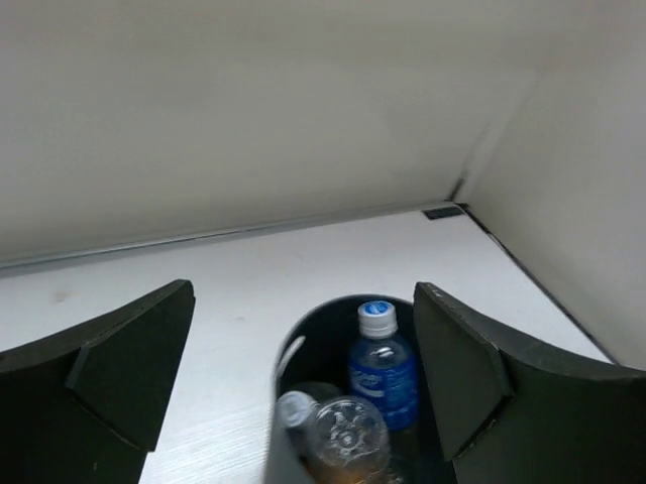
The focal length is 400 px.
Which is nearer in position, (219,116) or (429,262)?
(219,116)

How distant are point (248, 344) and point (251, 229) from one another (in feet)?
0.824

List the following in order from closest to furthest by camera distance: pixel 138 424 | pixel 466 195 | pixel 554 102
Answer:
1. pixel 138 424
2. pixel 554 102
3. pixel 466 195

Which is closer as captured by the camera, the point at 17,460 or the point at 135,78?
the point at 17,460

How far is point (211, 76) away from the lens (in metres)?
0.556

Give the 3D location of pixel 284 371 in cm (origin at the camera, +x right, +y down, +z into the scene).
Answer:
(-2.6, 10.4, 32.7)

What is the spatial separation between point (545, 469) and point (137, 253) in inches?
26.96

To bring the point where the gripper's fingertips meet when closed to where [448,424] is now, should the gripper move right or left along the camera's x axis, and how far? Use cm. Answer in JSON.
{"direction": "right", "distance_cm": 4.2}

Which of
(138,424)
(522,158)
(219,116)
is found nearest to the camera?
(138,424)

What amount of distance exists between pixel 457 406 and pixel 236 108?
58.6 cm

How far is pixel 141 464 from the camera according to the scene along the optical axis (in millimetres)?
109

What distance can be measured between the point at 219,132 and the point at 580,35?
68.5 centimetres

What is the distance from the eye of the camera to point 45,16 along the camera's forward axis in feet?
1.437

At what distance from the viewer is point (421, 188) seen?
0.929 meters

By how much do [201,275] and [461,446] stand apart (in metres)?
0.599

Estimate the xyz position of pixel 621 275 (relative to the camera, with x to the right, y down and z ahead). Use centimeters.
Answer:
(57.1, 5.6, 73.1)

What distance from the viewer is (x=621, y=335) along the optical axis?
74.6 cm

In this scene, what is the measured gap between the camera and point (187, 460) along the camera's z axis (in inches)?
18.10

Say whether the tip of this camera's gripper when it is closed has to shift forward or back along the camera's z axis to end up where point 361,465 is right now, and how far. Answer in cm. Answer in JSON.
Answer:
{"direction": "forward", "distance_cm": 11.2}

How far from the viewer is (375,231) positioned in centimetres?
82.3

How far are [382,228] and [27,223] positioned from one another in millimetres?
624

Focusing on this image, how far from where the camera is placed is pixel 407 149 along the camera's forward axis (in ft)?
2.701

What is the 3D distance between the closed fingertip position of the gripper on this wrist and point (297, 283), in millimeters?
535

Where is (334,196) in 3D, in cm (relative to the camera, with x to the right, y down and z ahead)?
(4.0, -10.4, 83.2)

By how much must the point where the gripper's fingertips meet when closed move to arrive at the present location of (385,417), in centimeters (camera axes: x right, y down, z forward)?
(6.7, 13.6, 20.0)

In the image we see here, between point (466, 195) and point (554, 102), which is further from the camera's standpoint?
point (466, 195)

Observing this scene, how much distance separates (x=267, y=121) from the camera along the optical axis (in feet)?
2.116
